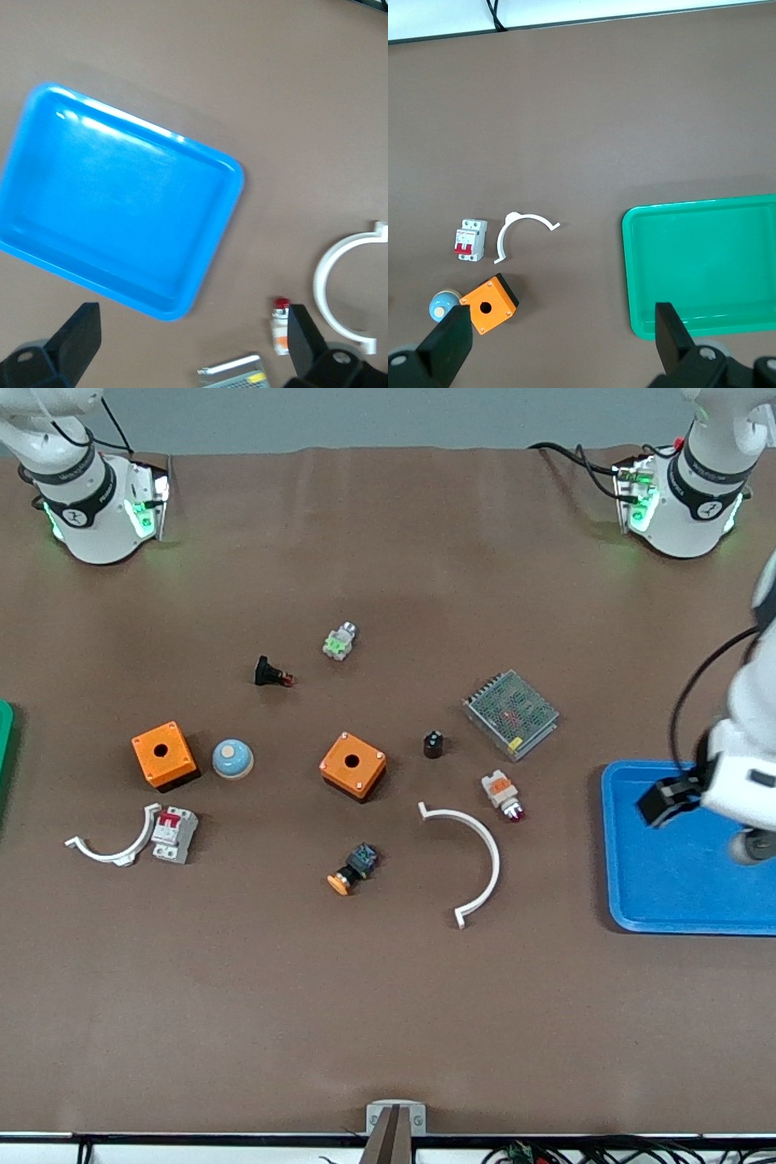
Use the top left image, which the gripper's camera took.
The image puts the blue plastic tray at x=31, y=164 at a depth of 49 centimeters.
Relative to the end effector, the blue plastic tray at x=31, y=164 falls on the left.
